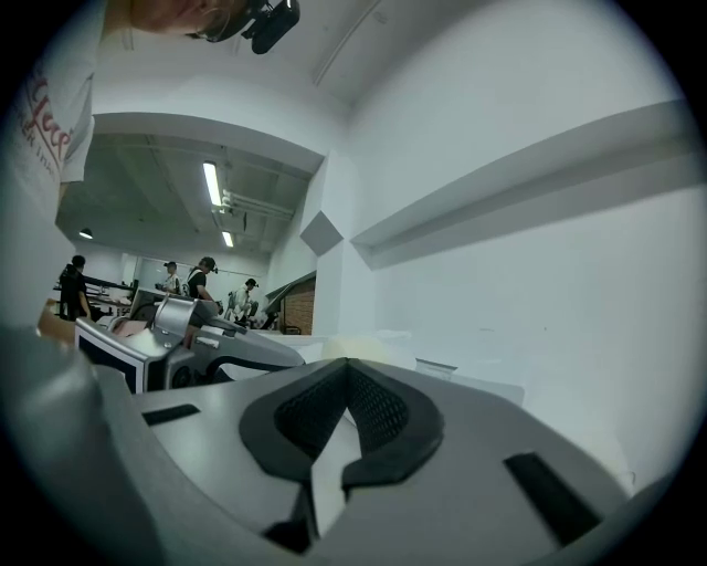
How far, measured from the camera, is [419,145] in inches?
21.68

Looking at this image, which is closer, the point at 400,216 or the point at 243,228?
the point at 400,216

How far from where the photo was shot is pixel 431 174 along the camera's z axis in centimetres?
49.6

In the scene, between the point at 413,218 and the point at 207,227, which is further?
the point at 207,227

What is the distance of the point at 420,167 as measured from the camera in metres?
0.541

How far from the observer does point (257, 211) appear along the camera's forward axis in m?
2.986

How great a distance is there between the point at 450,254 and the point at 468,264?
87 mm

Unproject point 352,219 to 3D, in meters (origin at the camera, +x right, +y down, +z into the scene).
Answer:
(0.012, -0.338, 0.925)

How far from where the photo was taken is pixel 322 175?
3.345 feet

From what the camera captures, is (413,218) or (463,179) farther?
(413,218)

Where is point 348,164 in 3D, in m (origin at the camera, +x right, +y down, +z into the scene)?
(-0.016, -0.812, 1.050)

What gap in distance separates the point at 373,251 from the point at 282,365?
3.000 feet

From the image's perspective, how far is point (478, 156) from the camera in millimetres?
348

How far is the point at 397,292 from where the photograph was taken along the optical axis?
0.793 meters

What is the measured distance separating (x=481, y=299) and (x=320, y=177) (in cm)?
113.1

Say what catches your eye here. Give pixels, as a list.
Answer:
- wall [530,276]

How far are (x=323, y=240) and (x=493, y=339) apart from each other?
100.8cm

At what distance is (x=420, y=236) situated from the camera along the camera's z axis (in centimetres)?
71.1
